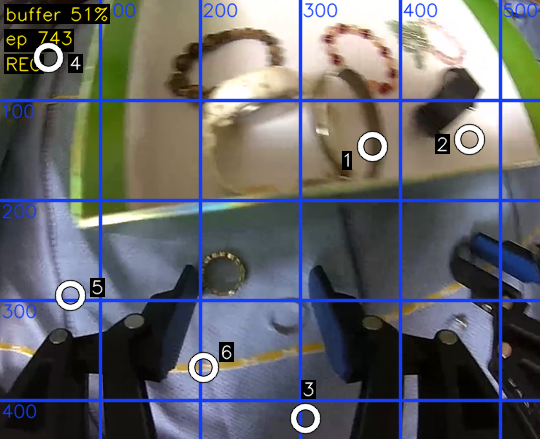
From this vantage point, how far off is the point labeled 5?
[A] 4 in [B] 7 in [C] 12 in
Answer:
A
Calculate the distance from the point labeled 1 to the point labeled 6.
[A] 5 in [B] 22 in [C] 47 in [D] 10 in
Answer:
A
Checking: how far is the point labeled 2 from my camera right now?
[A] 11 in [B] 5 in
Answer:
B
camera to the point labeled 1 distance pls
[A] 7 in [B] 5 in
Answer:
B
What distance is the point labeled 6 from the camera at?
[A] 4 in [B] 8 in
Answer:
A
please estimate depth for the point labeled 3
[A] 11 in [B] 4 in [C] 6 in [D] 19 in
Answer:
B
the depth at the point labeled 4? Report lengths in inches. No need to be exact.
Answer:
4 in.
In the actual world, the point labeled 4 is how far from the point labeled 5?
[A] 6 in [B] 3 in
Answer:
A
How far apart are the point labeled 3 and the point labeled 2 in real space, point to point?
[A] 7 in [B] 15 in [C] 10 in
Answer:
A
